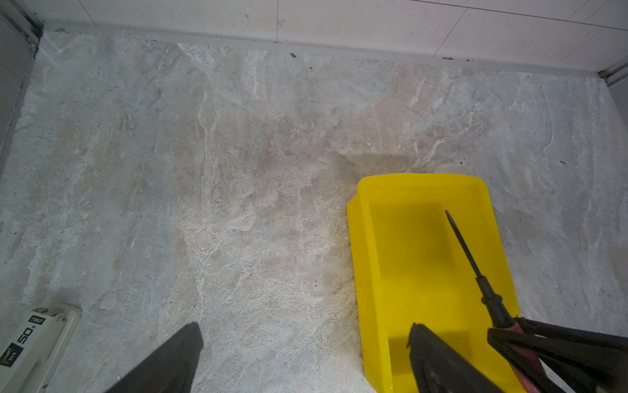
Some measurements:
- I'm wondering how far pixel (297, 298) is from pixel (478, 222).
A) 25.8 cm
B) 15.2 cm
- A
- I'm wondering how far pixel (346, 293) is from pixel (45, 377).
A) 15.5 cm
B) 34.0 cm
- B
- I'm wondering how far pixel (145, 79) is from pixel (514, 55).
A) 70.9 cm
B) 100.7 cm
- A
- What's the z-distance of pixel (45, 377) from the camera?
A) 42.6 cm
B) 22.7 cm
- B
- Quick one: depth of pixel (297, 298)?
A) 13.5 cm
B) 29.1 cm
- B
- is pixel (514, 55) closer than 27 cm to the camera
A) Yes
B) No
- B
